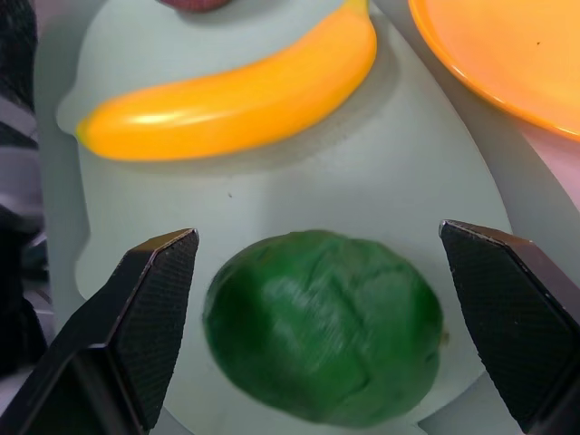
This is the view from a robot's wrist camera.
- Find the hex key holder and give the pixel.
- The camera can't see the hex key holder from here.
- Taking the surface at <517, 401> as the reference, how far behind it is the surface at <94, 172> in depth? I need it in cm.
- 11 cm.
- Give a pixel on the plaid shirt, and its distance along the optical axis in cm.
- I don't see a plaid shirt.
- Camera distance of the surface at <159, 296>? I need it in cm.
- 7 cm.
